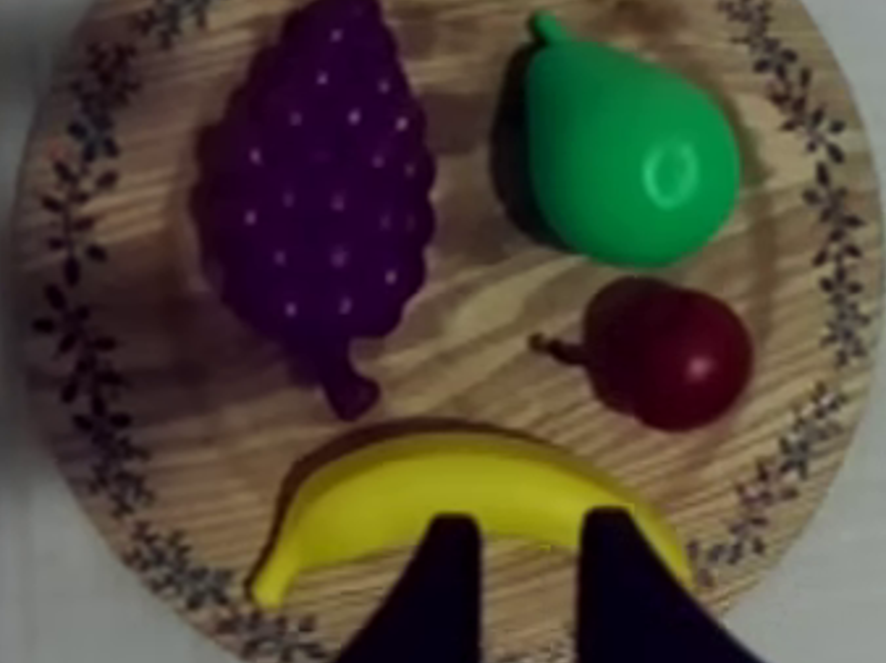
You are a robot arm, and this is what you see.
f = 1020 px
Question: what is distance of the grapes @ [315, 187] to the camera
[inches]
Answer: The grapes @ [315, 187] sits about 12.1 in away.

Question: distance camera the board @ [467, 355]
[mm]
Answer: Approximately 367 mm.

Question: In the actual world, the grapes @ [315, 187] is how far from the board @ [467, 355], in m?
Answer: Close to 0.092 m.

